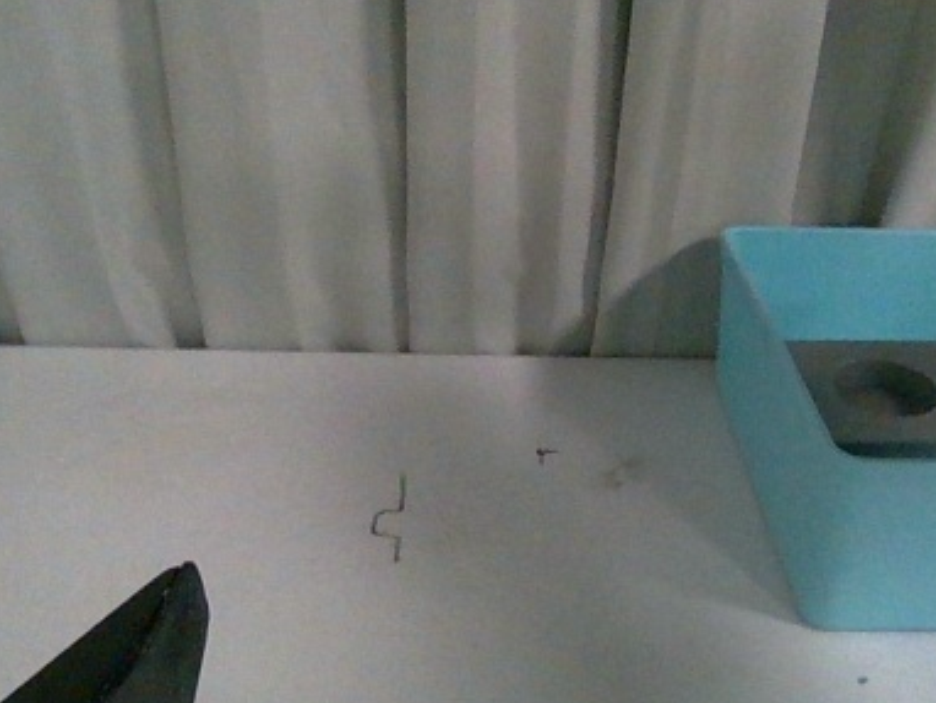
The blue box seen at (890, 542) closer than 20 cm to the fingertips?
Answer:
No.
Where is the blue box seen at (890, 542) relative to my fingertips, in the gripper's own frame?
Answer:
Right: 15.9 cm; down: 19.9 cm; forward: 24.3 cm.
